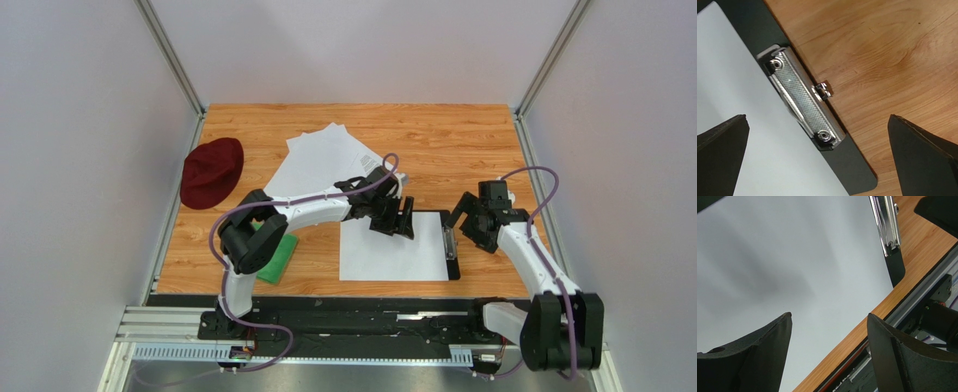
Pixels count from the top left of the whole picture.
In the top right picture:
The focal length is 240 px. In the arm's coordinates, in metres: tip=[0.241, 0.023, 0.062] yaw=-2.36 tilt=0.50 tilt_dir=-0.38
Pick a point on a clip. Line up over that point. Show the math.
Clip: pixel (802, 95)
Where the gripper would land: (830, 89)
Offset right in the picture ≈ -0.023 m
Offset up in the picture ≈ -0.006 m
Picture right, in the arm's axes = (cos(yaw), sin(yaw)) = (cos(-2.36), sin(-2.36)) = (-0.710, -0.704)
Picture up, in the arm's axes = (-sin(yaw), cos(yaw)) = (0.704, -0.710)
Move = offset right × picture right + offset up × picture up = -0.023 × (-0.710, -0.704) + (-0.006) × (0.704, -0.710) = (0.012, 0.020) m
New position = tip + move = (0.241, 0.023) + (0.012, 0.020) = (0.253, 0.043) m
Distance to move = √(0.012² + 0.020²) = 0.023 m
Lined up to begin with (within 0.02 m)? 0.023 ≥ 0.02, so no
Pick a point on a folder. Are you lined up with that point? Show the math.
Folder: pixel (753, 20)
Where the gripper would land: (830, 89)
Offset right in the picture ≈ -0.057 m
Offset up in the picture ≈ 0.053 m
Picture right, in the arm's axes = (cos(yaw), sin(yaw)) = (cos(-2.36), sin(-2.36)) = (-0.710, -0.704)
Picture up, in the arm's axes = (-sin(yaw), cos(yaw)) = (0.704, -0.710)
Move = offset right × picture right + offset up × picture up = -0.057 × (-0.710, -0.704) + 0.053 × (0.704, -0.710) = (0.078, 0.002) m
New position = tip + move = (0.241, 0.023) + (0.078, 0.002) = (0.319, 0.025) m
Distance to move = √(0.078² + 0.002²) = 0.078 m
Lined up (within 0.02 m)? 0.078 ≥ 0.02, so no
